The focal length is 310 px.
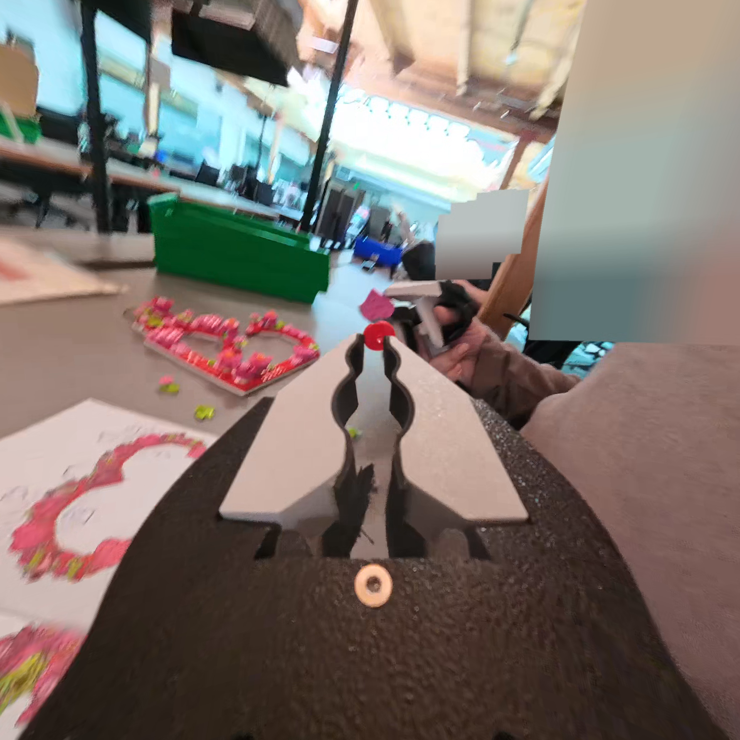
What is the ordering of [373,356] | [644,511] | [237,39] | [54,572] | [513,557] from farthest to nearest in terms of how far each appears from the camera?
1. [237,39]
2. [373,356]
3. [644,511]
4. [54,572]
5. [513,557]

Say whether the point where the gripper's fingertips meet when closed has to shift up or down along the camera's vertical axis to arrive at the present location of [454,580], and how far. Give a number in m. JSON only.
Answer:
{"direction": "down", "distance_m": 0.049}

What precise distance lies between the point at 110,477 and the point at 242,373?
121mm

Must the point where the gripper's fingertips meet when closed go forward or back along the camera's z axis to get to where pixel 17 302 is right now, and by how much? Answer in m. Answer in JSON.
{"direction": "forward", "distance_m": 0.156}

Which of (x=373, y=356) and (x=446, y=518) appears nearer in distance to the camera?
(x=446, y=518)

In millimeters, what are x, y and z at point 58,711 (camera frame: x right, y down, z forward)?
(-41, 45, 41)

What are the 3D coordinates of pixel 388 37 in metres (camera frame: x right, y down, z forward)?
(0.268, -4.859, 4.538)

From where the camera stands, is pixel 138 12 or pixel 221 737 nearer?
pixel 221 737

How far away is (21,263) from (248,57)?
493mm

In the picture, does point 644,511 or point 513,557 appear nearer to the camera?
point 513,557

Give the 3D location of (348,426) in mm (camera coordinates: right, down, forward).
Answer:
(-21, 54, 301)

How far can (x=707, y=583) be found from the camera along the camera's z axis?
0.134 metres

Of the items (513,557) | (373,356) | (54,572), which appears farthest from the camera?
(373,356)

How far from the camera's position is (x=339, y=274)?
1.142m

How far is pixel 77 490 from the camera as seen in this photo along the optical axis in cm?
16.8

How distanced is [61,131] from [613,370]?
3.938m

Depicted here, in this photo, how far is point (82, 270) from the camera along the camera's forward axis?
41.4 cm

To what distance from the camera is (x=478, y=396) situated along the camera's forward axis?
349 mm

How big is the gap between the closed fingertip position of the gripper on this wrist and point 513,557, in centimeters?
11.1

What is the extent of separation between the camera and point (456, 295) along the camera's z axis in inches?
11.67

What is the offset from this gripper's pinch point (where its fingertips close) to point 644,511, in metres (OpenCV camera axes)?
(0.146, 0.090, 0.013)

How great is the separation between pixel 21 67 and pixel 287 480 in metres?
2.113

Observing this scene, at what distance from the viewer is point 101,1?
46.0 centimetres

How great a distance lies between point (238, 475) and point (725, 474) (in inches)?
8.53

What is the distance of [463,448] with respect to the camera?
7.9 cm

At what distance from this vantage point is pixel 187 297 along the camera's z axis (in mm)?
452

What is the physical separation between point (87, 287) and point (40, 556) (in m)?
0.357
